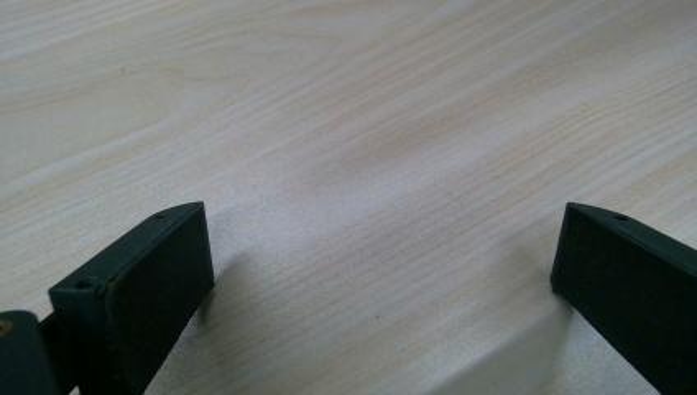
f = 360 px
- the surface at <27, 37> vs the surface at <290, 254>, which is further away
- The surface at <27, 37>
- the surface at <382, 89> vs the surface at <250, 293>, which is further away
- The surface at <382, 89>
- the surface at <457, 318> vs the surface at <181, 150>, which is further away
- The surface at <181, 150>
